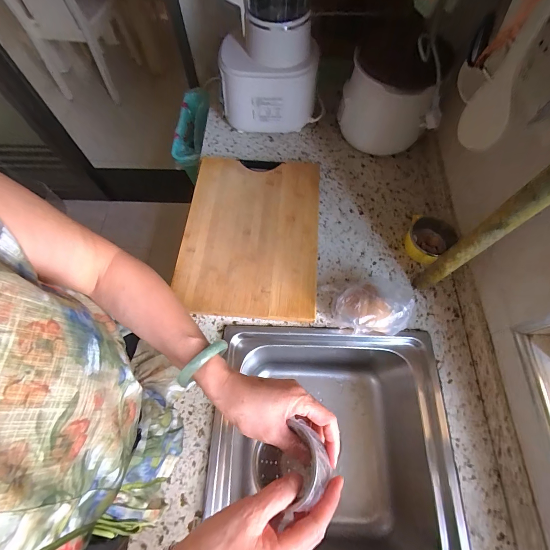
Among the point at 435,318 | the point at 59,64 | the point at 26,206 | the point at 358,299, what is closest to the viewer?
the point at 26,206

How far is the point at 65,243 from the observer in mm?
279

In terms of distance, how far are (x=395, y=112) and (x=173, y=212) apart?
4.401 feet

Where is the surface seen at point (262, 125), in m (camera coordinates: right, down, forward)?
(-0.032, -0.389, 0.762)

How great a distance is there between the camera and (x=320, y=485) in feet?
0.908

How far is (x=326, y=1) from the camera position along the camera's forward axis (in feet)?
2.436

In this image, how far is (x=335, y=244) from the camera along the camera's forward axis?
2.155 ft

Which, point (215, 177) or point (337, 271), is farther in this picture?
point (215, 177)

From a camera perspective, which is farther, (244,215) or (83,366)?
(244,215)

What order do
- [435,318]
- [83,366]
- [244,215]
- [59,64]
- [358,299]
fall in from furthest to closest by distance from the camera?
[59,64] → [244,215] → [435,318] → [358,299] → [83,366]

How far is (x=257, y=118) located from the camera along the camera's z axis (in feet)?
2.439

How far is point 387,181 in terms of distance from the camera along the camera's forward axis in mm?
738

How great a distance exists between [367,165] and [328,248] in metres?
0.270

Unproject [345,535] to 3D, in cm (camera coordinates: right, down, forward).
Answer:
(14.1, 51.8, 58.3)

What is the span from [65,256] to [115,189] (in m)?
1.616

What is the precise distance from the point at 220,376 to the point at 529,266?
0.526 meters

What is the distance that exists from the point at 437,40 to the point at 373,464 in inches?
35.74

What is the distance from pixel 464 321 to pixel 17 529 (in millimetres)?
656

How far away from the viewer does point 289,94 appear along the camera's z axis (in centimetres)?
68.9

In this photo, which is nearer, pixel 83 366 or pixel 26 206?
pixel 83 366

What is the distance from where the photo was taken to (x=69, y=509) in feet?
0.727

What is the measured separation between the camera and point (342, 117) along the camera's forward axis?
72.1 centimetres

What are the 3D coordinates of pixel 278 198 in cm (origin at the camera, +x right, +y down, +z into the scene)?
(0.8, -18.0, 68.9)
